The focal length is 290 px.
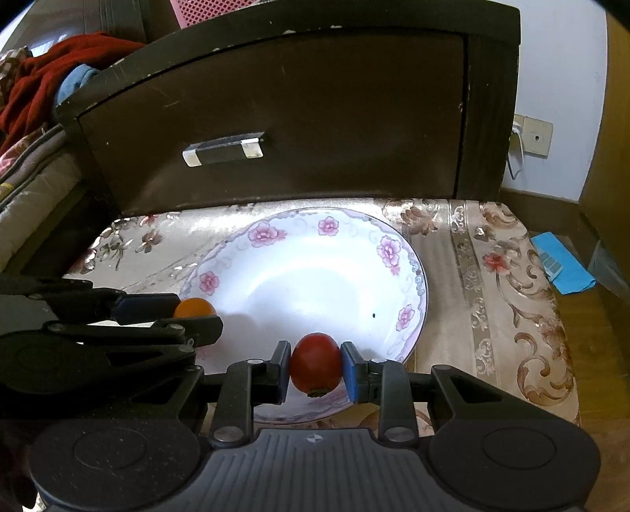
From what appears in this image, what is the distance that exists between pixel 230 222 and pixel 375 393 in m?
0.253

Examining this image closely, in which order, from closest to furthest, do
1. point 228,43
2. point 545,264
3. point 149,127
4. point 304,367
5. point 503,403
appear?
point 503,403 → point 304,367 → point 228,43 → point 149,127 → point 545,264

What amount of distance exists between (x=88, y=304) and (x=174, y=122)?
213mm

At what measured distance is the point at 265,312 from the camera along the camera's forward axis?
8.38 inches

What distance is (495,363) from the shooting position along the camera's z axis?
0.157 metres

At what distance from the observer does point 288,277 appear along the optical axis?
0.230 metres

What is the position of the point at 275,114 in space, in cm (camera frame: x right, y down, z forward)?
(-3.6, -14.4, 22.7)

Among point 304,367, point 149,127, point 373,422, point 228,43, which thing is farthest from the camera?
point 149,127

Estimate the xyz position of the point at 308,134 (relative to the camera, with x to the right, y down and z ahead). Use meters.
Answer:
(-0.008, -0.127, 0.237)

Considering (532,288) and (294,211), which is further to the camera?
(294,211)

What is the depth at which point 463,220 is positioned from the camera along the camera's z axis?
242 millimetres

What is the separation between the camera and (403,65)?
0.572 feet

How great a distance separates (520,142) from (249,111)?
58.2 centimetres

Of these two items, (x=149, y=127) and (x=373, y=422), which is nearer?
(x=373, y=422)

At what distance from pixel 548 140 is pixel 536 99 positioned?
0.105 metres

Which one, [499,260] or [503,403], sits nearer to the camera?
[503,403]

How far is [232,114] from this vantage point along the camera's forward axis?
0.232 metres

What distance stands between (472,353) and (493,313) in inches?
1.47

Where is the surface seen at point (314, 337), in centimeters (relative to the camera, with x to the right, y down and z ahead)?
(-0.1, 2.8, 13.6)

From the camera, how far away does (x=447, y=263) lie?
0.219m

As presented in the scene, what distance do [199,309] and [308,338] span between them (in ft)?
0.261

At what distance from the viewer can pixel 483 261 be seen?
21.2 cm

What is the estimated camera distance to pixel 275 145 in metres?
0.250
